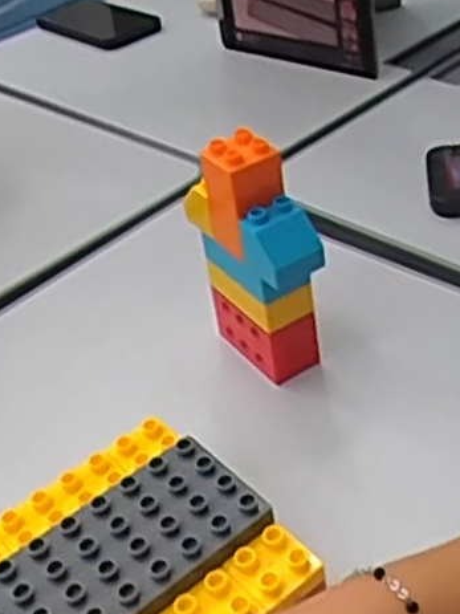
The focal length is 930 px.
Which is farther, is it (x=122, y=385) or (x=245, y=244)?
(x=122, y=385)

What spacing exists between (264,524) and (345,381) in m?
0.139

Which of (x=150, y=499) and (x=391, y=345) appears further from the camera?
(x=391, y=345)

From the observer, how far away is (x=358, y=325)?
22.15 inches

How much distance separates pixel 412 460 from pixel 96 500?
0.555 feet

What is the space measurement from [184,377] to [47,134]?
36.8cm

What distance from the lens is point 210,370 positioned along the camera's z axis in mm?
558

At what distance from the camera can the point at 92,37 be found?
1.022 m

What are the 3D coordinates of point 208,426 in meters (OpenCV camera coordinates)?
(-0.011, 0.064, 0.513)

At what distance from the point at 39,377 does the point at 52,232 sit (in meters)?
0.159

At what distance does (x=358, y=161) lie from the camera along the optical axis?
67.9 centimetres

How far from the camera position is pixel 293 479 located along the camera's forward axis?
480 mm

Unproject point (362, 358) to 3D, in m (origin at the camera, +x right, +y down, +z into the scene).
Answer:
(0.077, 0.030, 0.547)

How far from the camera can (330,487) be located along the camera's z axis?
47.5 centimetres

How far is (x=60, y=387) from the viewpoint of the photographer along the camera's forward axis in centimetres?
57.5

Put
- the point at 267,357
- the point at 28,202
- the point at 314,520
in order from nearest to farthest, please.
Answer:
the point at 314,520, the point at 267,357, the point at 28,202

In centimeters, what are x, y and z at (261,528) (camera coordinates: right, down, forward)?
(1.4, 9.6, 41.8)

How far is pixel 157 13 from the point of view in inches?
41.17

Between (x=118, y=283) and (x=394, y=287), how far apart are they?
178mm

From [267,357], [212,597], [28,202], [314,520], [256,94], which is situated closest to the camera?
[212,597]

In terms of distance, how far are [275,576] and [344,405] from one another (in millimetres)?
141

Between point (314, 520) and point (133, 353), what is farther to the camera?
point (133, 353)

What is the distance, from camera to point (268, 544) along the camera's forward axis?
41.2 cm
